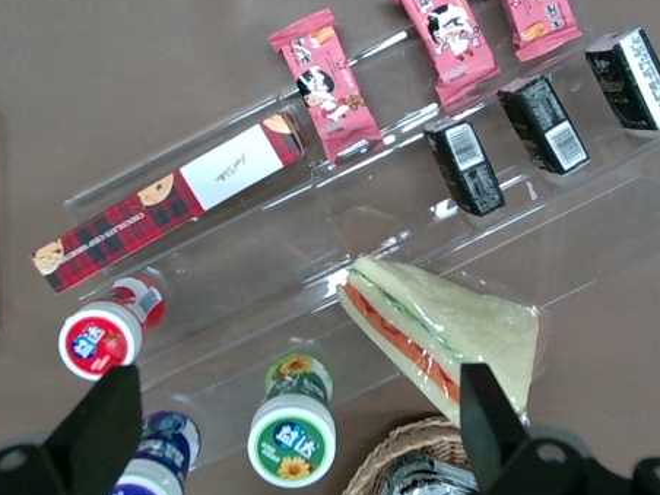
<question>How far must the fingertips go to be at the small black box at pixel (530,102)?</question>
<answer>311 millimetres.</answer>
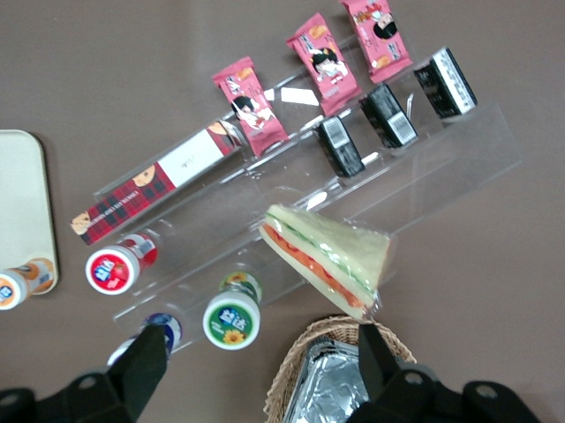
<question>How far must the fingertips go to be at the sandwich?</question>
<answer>176 millimetres.</answer>
